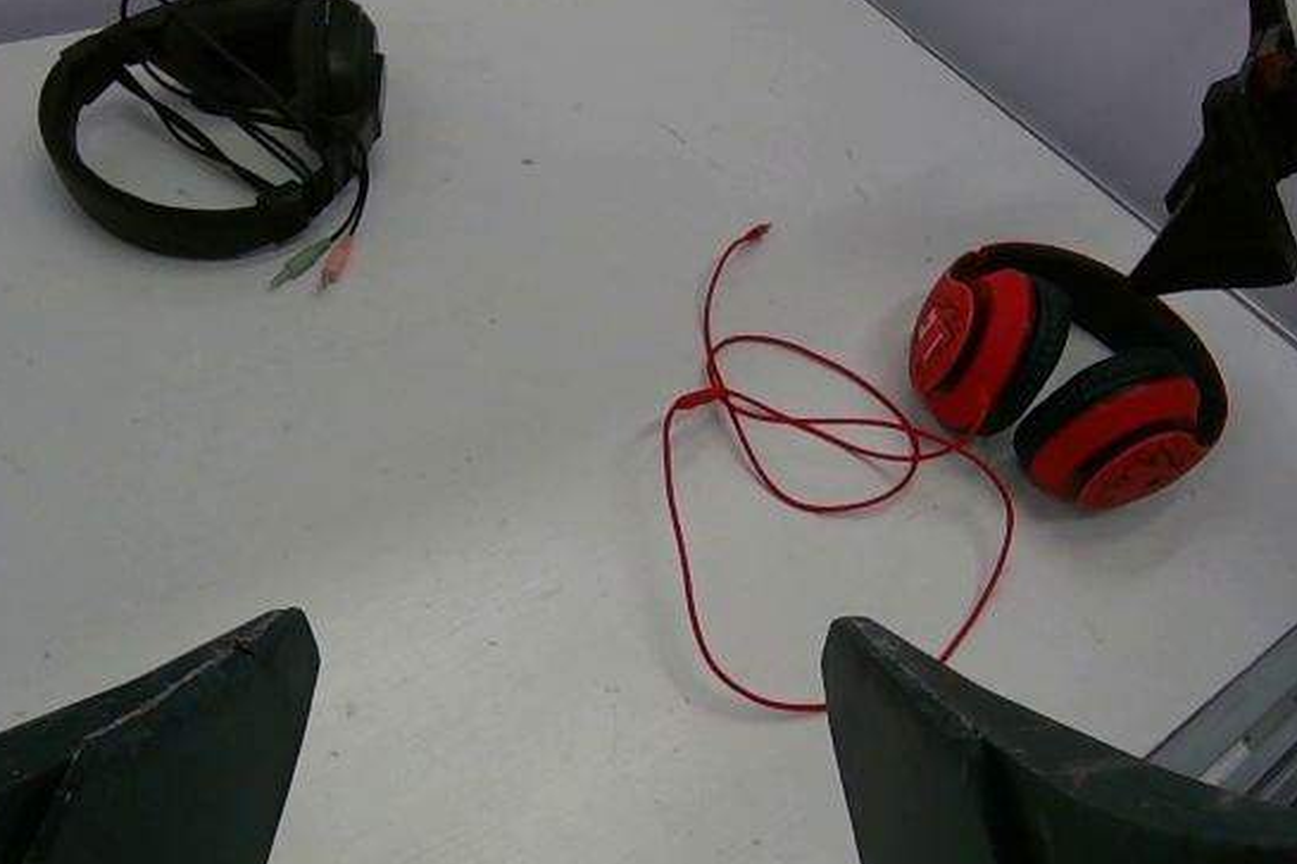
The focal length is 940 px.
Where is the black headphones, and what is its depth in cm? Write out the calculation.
Location: (270, 51)
Edges: (48, 154), (383, 81)
Span in pixels = sqrt((383 - 48)**2 + (154 - 81)**2) = 343 px
Physical span ~ 18.1 cm
Depth = focal length * physical span / span in pixels = 940 * 18.1 / 343 = 49.6 cm
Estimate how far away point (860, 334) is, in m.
0.560
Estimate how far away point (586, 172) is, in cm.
59.8
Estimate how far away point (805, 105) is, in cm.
68.2
